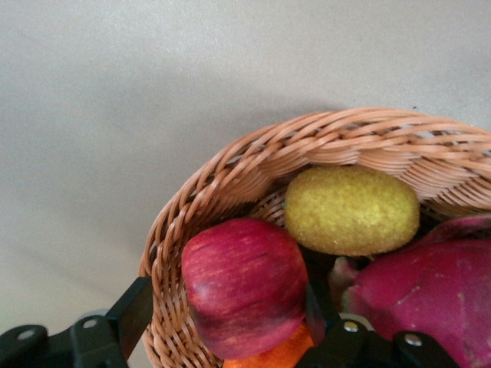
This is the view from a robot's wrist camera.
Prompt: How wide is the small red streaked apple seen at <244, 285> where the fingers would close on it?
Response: 0.060 m

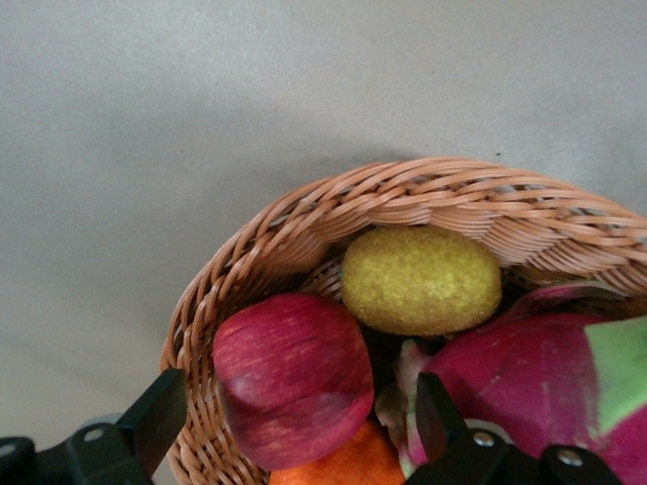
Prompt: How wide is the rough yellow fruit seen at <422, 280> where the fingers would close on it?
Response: 0.045 m

